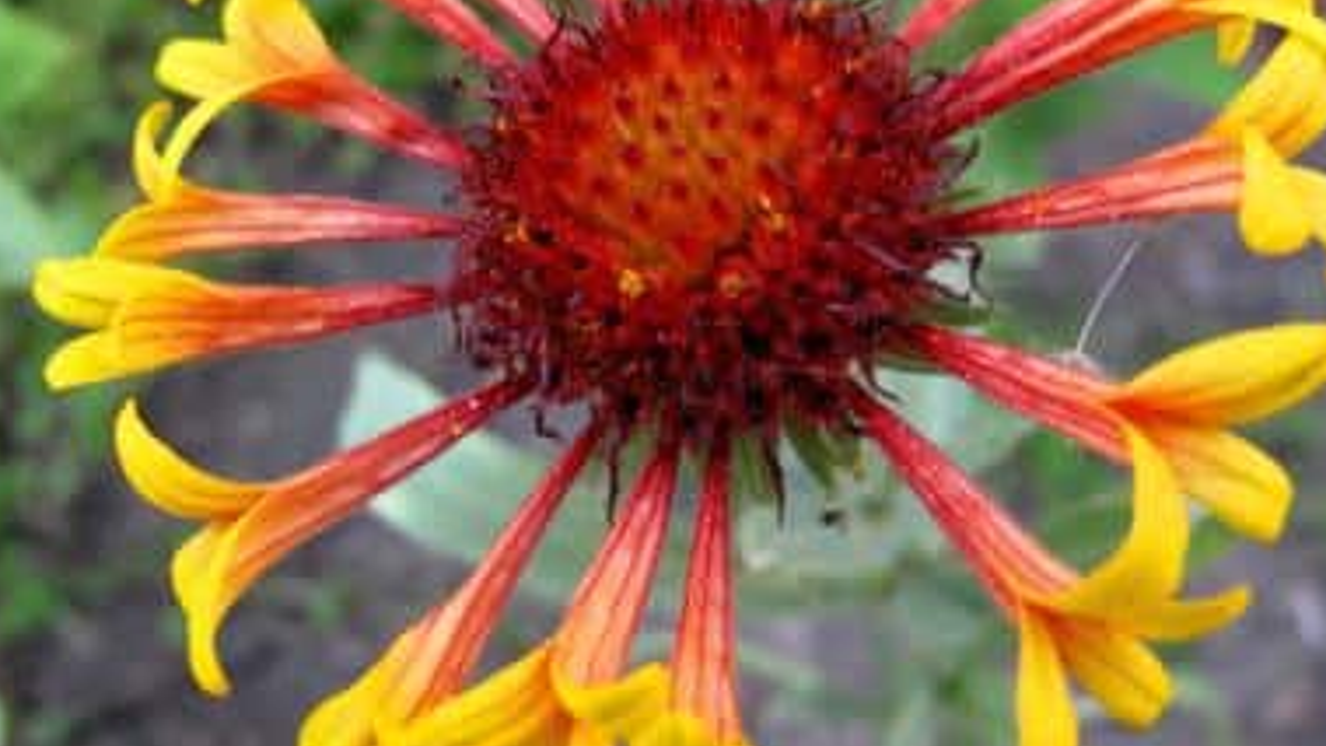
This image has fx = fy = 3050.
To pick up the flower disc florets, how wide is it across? The width of the flower disc florets is 2.4 cm.
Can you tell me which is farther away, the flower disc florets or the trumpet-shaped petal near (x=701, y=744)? Comparing how far the flower disc florets and the trumpet-shaped petal near (x=701, y=744) are from the camera, the farther is the flower disc florets.
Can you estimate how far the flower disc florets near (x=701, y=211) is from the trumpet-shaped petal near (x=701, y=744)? The distance from the trumpet-shaped petal near (x=701, y=744) to the flower disc florets near (x=701, y=211) is 3.5 cm.
